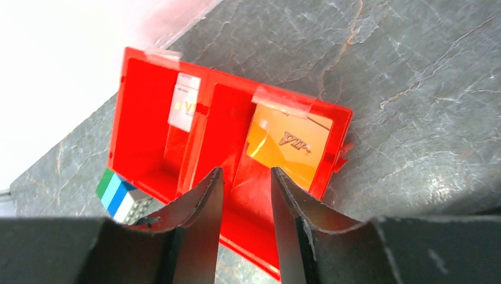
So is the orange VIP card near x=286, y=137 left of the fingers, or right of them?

Hmm, right.

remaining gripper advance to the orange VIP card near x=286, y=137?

Still 8.8 centimeters.

